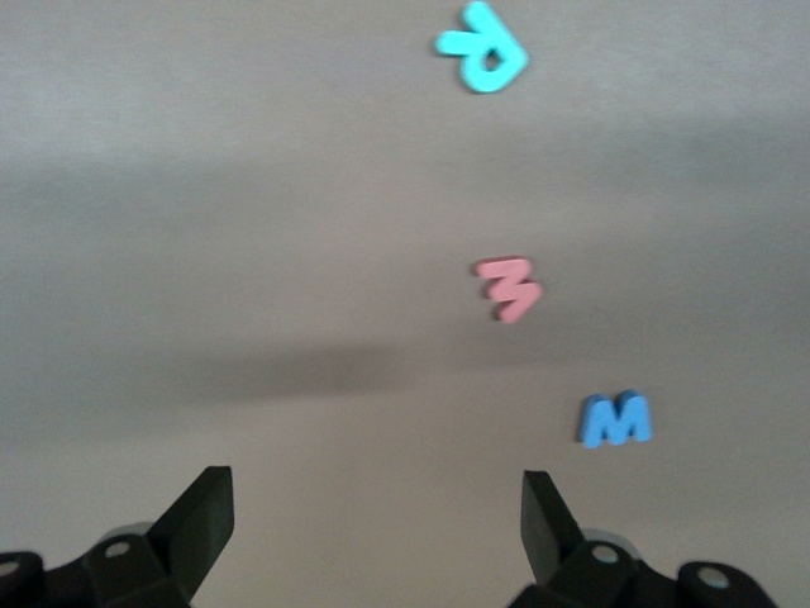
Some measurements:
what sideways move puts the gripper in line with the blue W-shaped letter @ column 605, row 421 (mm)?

Right: 123 mm

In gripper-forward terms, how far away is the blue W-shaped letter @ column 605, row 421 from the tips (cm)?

Roughly 11.7 cm

